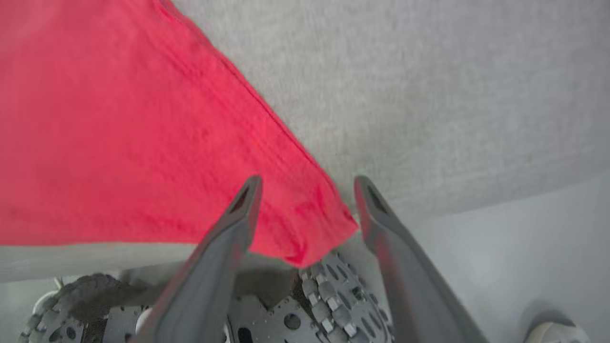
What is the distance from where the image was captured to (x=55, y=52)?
13.1 cm

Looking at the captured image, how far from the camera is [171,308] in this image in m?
0.052

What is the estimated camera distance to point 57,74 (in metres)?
0.136

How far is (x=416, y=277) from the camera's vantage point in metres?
0.062

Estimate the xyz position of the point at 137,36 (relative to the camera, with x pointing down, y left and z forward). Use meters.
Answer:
(-0.076, 0.095, 0.129)

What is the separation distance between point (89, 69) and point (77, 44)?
1.5 centimetres

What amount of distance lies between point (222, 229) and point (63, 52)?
0.158 m

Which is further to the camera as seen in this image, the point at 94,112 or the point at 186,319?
the point at 94,112

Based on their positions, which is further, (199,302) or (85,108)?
(85,108)

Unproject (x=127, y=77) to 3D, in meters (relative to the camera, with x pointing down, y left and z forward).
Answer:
(-0.055, 0.106, 0.137)

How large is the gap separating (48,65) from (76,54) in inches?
0.82

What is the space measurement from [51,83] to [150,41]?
0.074 metres

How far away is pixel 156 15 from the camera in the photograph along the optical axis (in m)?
0.124

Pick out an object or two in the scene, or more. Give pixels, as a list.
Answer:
- studded wheel [329, 296]

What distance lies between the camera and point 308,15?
0.112 meters

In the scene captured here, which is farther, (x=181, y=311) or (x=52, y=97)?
(x=52, y=97)

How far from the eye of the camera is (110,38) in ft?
0.425

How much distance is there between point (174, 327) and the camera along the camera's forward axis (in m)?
0.049
